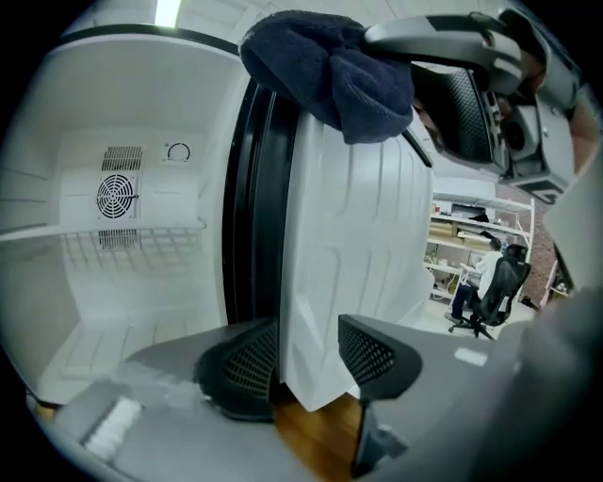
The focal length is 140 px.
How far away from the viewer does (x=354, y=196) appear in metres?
0.15

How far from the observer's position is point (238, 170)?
85 millimetres

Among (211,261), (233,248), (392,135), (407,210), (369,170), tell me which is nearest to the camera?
(392,135)

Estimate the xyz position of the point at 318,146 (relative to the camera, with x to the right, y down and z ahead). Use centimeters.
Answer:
(1.0, -7.8, 9.8)

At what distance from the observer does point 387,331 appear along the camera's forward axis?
6.9 cm

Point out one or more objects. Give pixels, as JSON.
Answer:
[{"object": "fan grille", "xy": [117, 197]}]

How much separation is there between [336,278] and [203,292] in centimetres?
31.4

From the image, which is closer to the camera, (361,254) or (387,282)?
(361,254)

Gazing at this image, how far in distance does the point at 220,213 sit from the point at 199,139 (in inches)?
10.21

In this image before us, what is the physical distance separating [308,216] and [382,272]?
15.7cm

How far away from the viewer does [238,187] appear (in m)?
0.09

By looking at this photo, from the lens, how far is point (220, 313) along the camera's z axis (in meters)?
0.13

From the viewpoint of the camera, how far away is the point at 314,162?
98mm

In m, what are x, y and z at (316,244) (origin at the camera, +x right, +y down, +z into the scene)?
(0.009, -0.001, 0.133)

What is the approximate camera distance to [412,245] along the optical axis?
23.5cm

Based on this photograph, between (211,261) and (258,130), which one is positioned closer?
(258,130)

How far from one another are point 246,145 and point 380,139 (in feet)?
0.29

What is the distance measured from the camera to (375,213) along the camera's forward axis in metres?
0.17
